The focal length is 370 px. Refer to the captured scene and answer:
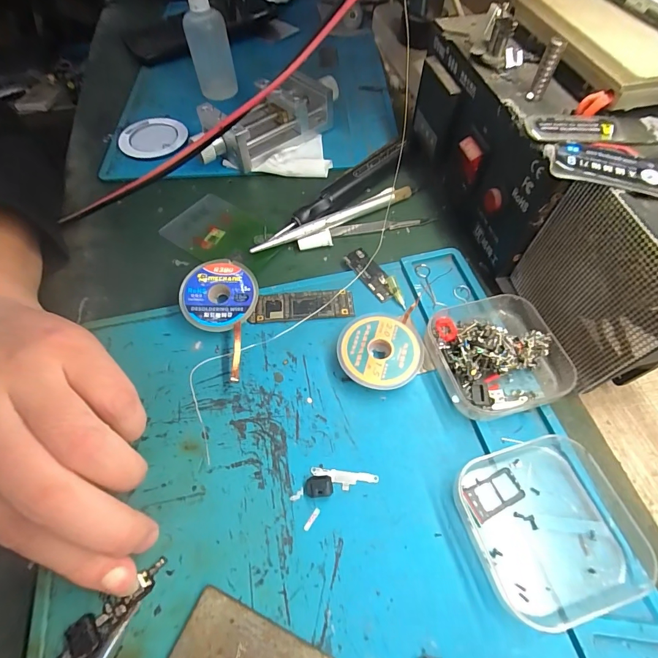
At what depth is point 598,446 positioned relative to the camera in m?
0.189

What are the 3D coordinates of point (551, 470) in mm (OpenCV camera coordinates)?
(104, 66, 176)

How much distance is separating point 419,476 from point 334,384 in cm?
6.3

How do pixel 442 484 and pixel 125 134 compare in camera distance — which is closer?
pixel 442 484

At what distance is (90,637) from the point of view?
0.485 feet

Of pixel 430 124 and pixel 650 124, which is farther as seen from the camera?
pixel 430 124

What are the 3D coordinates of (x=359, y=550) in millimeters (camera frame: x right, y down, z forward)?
(13, 97, 165)

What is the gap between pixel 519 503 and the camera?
167 mm

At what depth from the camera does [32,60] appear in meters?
0.851

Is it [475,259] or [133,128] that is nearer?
[475,259]

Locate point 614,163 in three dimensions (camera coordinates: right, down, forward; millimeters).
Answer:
(117, -68, 154)

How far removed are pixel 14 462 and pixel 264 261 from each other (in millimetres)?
169

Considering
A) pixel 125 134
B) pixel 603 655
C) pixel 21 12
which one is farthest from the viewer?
pixel 21 12

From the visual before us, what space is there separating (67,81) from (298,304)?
0.959m

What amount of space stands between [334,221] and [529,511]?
20.4 centimetres

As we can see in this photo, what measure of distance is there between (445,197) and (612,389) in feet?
0.525

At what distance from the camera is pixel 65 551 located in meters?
0.141

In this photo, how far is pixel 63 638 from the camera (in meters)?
0.149

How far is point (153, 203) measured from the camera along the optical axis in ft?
0.954

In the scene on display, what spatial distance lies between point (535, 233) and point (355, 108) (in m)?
0.234

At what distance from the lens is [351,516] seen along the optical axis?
17.2 cm

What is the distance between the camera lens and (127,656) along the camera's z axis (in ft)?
0.480

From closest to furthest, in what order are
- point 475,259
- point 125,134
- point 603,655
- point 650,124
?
1. point 603,655
2. point 650,124
3. point 475,259
4. point 125,134
